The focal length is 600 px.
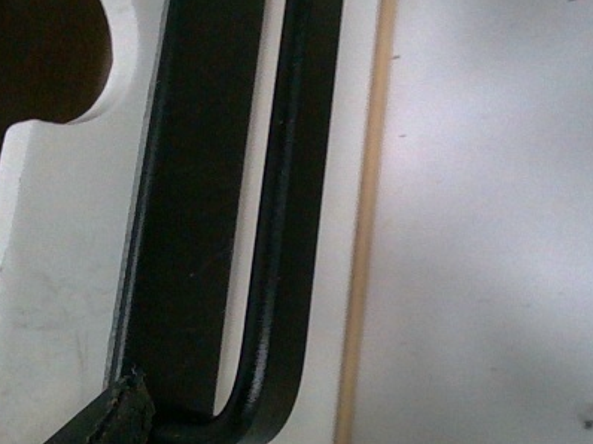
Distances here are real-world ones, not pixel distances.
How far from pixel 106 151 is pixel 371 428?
194 mm

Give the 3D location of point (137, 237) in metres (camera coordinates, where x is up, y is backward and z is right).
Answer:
(-0.003, -0.124, -0.033)

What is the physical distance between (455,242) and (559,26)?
0.347 ft

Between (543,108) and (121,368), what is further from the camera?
(543,108)

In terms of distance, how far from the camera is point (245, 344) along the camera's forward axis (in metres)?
0.111

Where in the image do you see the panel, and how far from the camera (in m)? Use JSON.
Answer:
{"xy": [35, 279], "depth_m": 0.113}

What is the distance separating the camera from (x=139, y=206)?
126 millimetres

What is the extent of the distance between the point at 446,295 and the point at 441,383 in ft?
0.126

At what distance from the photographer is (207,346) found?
134 mm

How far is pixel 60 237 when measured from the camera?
0.117 m

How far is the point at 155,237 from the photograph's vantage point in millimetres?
126

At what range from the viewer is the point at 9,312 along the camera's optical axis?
0.109 metres

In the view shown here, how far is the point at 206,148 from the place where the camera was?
13.8 centimetres

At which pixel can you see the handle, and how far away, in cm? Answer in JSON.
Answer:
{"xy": [288, 173], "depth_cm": 11.8}

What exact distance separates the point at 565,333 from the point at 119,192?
0.183 meters

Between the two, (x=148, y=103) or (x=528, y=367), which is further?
(x=528, y=367)

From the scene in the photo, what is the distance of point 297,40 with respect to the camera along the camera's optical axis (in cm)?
12.7

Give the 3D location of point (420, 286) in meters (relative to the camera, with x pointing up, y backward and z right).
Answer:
(-0.030, -0.270, 0.057)
